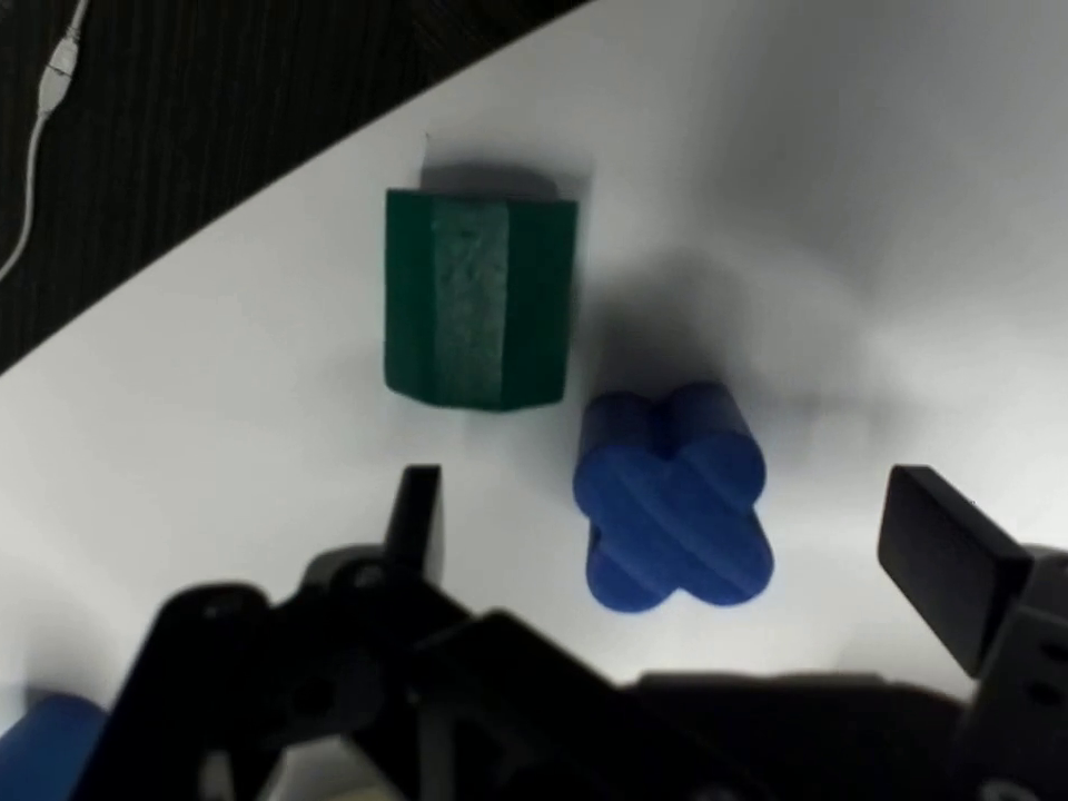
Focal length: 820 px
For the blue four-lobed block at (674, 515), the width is 1.4 inches.
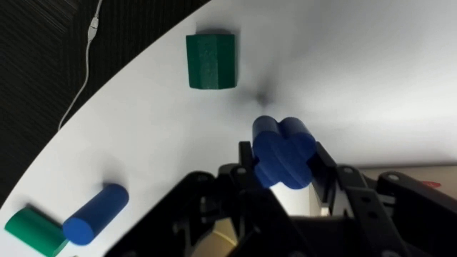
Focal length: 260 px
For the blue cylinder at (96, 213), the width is 1.1 inches.
